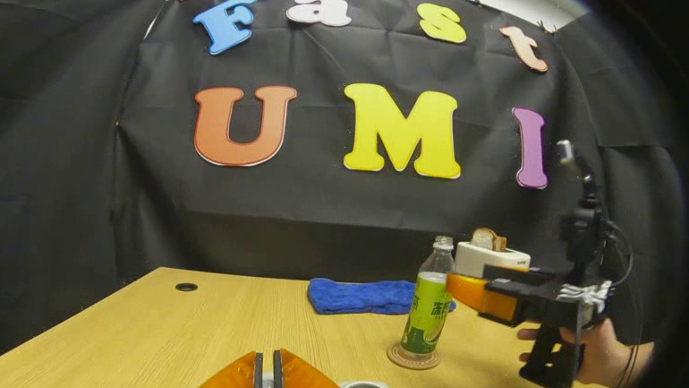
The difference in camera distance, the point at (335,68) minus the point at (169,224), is 12.0 centimeters.
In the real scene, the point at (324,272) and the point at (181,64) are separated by 92.0 centimeters, point to point.
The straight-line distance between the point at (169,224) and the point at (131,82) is 59.7 centimeters.
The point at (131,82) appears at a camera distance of 72.1 centimeters.
